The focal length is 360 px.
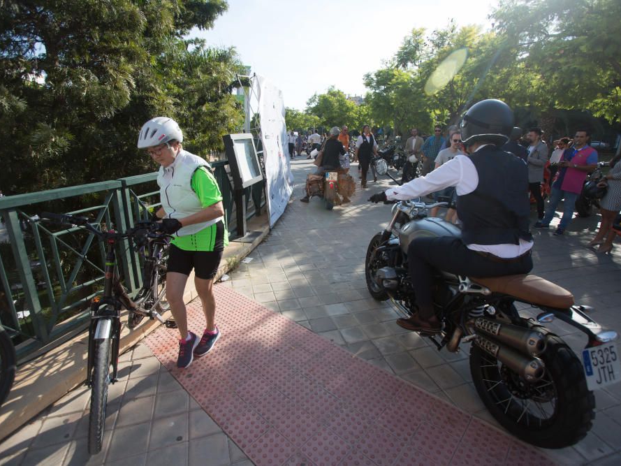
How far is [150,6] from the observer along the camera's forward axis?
5753 mm

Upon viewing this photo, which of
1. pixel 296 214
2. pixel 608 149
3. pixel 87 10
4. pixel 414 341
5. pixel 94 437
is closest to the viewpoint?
pixel 94 437

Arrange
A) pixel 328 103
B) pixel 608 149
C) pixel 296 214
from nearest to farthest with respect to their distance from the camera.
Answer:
1. pixel 296 214
2. pixel 608 149
3. pixel 328 103

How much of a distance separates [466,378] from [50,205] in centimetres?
567

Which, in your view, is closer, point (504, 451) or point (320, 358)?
point (504, 451)

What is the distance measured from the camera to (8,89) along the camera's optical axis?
15.8 ft

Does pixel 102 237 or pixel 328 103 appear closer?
pixel 102 237

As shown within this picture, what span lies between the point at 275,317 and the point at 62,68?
4.68 meters

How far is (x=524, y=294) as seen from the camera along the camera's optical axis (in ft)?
6.62

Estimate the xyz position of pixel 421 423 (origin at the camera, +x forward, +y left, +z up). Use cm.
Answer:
(232, -72, -123)

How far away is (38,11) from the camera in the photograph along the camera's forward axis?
4.87m

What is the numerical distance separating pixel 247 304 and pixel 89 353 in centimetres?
186

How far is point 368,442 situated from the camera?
2173mm

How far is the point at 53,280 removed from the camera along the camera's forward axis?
5.57m

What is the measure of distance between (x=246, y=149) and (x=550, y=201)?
5786mm

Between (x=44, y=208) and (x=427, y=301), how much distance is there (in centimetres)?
552

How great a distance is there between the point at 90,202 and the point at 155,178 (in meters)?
2.56

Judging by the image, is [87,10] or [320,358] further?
[87,10]

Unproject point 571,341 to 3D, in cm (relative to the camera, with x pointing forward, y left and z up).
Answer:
(318, -232, -96)

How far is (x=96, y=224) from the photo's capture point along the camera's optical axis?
9.20 feet

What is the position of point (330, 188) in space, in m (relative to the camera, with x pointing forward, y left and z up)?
(8.15, -0.46, 1.01)

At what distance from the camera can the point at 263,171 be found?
7200 millimetres

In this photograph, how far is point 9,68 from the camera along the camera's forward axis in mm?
4924
